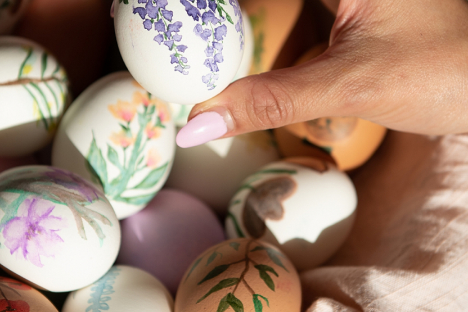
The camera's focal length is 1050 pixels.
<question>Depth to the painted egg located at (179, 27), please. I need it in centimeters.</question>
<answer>37.3 cm</answer>
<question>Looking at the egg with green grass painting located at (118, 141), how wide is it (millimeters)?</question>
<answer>50 mm</answer>
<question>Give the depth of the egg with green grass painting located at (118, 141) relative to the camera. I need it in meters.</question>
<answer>0.412 m</answer>
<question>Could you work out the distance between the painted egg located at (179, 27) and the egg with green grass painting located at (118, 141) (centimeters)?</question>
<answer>6.3 cm</answer>
